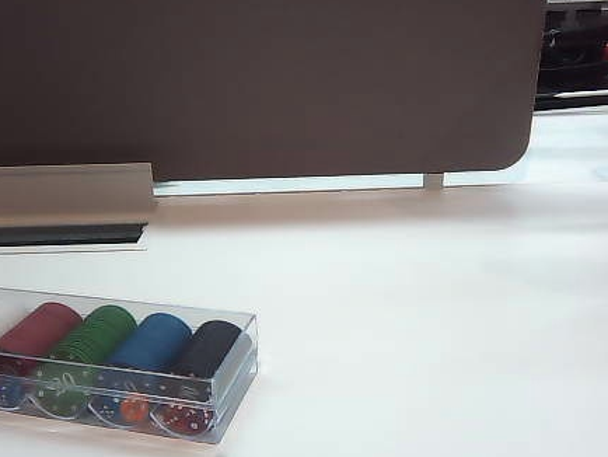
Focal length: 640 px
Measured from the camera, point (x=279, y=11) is 65.7 cm away.
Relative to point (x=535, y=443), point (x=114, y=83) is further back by 33.3 cm.
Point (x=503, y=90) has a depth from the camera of 69.6 cm.
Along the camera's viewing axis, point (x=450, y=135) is 71.5 cm out.
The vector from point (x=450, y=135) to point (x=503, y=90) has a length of 7.1 cm.
